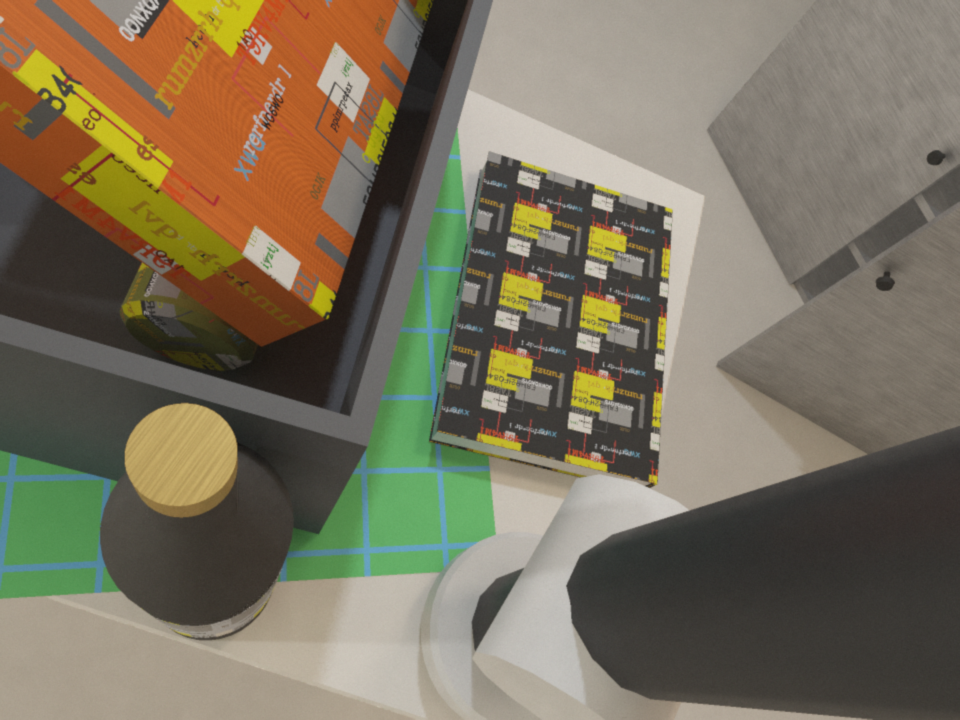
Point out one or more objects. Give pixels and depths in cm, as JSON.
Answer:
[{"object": "bottle", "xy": [196, 524], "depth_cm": 24.6}]

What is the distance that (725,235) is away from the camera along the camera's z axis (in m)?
1.814

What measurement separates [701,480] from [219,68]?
1.362 metres

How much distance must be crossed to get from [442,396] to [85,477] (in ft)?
0.782

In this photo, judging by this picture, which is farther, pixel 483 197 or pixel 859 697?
pixel 483 197

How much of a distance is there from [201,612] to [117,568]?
3.6 centimetres

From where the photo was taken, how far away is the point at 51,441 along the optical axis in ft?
1.409

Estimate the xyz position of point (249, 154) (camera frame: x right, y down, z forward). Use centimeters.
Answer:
(-11.3, -10.1, 38.0)

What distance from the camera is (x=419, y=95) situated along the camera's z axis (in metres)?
0.671

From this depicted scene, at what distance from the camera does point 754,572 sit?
0.751ft

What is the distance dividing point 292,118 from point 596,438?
0.307 m

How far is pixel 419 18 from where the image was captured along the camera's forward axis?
1.782 feet

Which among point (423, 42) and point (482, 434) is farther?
point (423, 42)

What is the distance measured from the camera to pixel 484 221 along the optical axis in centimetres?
61.3

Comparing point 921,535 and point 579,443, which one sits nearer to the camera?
point 921,535

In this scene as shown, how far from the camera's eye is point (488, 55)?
1.815 metres

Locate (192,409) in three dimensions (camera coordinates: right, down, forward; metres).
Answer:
(-0.084, 0.014, 0.226)

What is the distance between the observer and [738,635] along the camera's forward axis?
0.776 ft
